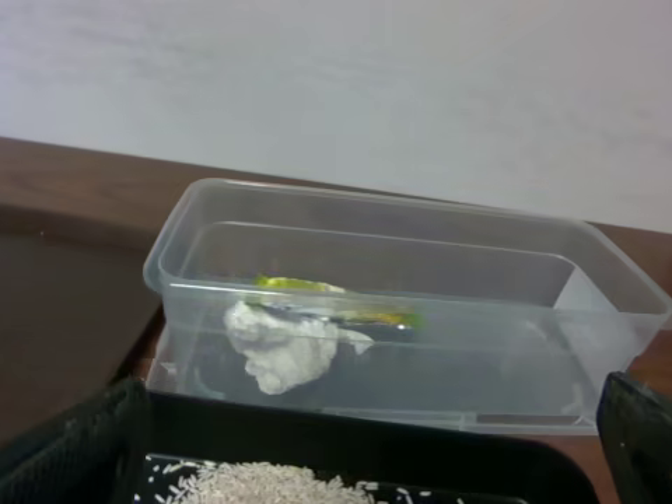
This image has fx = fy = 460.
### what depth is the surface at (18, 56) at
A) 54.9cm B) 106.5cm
A) 54.9cm

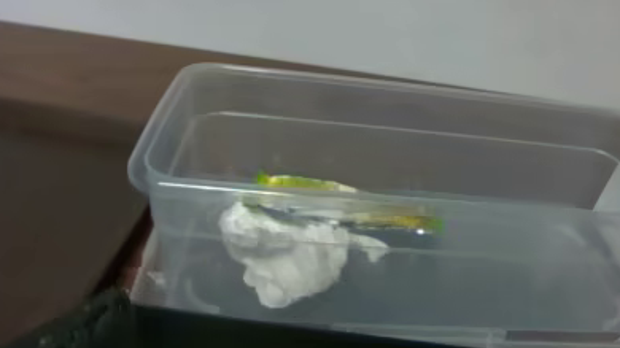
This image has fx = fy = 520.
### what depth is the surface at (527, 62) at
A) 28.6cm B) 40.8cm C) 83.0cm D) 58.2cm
D) 58.2cm

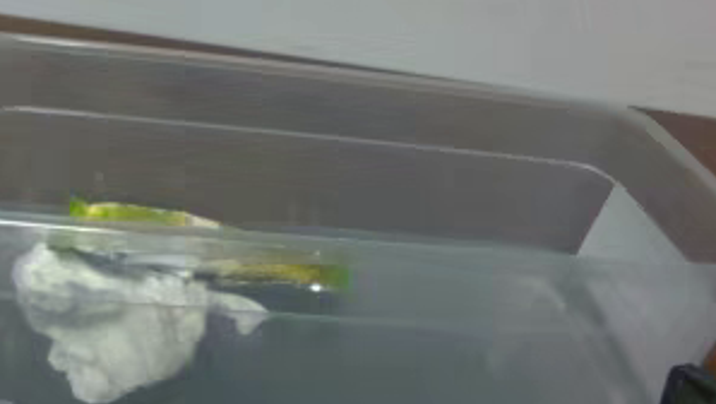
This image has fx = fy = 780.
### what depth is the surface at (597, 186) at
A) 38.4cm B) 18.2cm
A) 38.4cm

